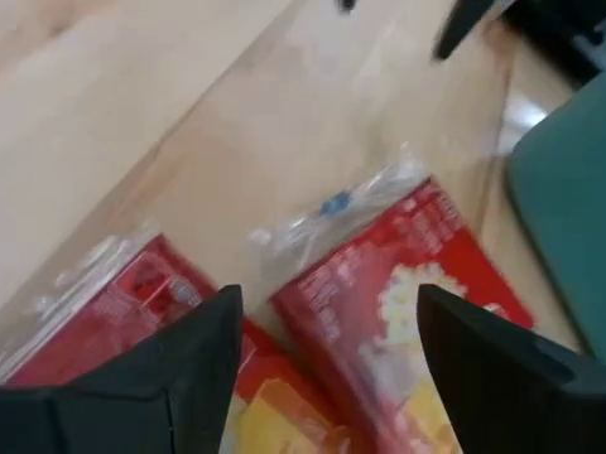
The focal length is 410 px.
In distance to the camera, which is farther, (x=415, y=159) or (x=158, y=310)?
(x=415, y=159)

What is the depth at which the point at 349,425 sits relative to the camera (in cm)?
12.0

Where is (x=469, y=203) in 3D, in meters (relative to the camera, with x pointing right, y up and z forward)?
(0.083, 0.012, 0.206)

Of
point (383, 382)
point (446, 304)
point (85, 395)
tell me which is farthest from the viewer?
point (383, 382)

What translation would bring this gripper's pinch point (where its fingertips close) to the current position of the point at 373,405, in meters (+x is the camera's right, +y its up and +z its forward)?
(0.011, -0.033, 0.009)

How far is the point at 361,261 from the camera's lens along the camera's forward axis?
0.140 metres

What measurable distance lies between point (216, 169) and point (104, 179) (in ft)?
0.120

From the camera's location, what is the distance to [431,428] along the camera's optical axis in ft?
0.405

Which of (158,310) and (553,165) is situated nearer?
(158,310)

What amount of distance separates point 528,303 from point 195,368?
0.181m

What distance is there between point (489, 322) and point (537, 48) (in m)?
0.330

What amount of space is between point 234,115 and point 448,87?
0.474ft

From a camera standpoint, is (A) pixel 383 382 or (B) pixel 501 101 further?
(B) pixel 501 101

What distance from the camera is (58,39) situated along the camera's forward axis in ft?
0.438

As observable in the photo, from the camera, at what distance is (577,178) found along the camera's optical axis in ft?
0.604

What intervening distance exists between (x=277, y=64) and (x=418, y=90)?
0.087 metres

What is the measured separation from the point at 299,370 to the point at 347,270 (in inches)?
1.38

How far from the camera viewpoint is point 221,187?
14.1 cm

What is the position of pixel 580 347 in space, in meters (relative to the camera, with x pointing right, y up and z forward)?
(0.136, -0.059, 0.202)

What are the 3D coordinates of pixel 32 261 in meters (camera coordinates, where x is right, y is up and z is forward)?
(-0.071, -0.009, 0.105)

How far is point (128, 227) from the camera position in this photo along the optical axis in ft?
0.397

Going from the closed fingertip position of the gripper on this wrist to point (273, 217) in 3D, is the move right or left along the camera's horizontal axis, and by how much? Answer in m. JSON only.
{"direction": "left", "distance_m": 0.019}

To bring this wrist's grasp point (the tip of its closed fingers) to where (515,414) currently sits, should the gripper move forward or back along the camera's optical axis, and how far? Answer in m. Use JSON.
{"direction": "back", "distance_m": 0.042}

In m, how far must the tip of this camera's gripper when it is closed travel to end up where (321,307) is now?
0.015

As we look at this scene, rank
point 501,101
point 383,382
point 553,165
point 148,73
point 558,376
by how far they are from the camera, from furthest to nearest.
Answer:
point 501,101 > point 553,165 > point 148,73 > point 383,382 > point 558,376

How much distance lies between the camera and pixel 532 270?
0.208 m

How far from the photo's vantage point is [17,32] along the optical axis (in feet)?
0.420
